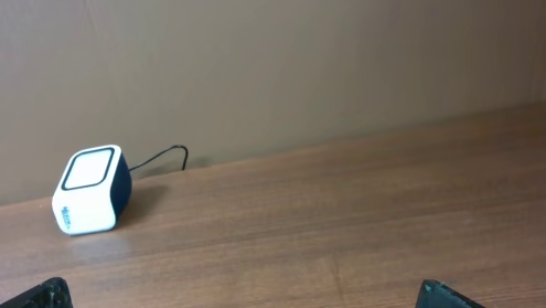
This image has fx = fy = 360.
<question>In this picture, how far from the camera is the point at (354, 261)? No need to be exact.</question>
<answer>36 centimeters.</answer>
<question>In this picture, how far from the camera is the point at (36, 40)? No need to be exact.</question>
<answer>53 centimeters.</answer>
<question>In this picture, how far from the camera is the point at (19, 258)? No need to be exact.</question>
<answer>46 centimeters.</answer>
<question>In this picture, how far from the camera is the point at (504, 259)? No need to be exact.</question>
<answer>34 centimeters.</answer>
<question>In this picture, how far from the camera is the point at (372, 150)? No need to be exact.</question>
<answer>58 centimeters.</answer>
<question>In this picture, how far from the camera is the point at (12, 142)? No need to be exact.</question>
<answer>60 centimeters.</answer>
